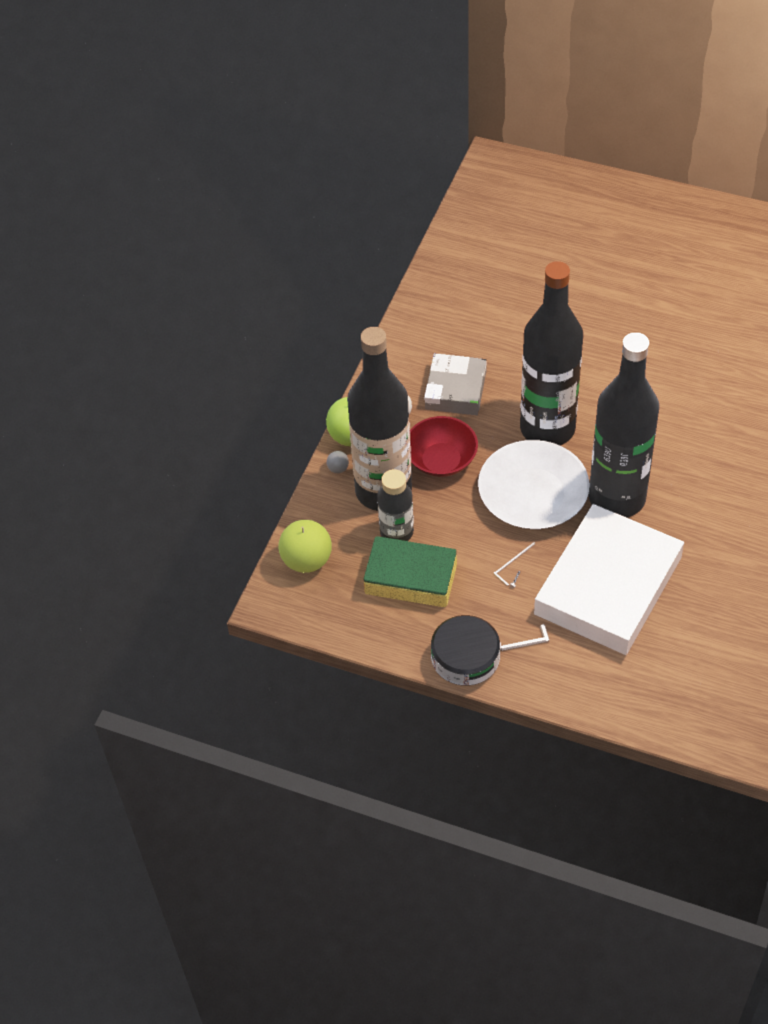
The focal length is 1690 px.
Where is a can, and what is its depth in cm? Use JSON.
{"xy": [465, 650], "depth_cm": 206.1}
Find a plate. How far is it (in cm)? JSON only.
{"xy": [533, 484], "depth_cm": 224.4}
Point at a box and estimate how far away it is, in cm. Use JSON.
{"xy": [455, 384], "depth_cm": 232.1}
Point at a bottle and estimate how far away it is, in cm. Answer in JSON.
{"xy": [625, 434], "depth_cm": 207.0}
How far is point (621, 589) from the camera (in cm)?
210.3
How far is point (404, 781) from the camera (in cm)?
304.5
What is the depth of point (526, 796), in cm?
301.8
